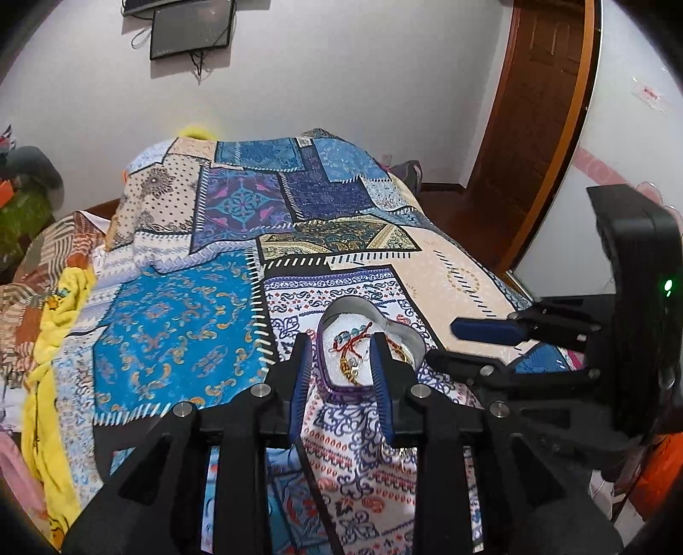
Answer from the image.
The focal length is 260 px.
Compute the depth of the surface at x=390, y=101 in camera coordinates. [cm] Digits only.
136.4

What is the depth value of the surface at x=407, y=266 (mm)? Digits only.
361

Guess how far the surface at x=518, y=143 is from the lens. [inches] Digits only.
55.3

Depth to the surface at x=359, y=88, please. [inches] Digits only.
48.7

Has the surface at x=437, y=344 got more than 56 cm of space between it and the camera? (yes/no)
No

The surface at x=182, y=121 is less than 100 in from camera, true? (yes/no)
Yes

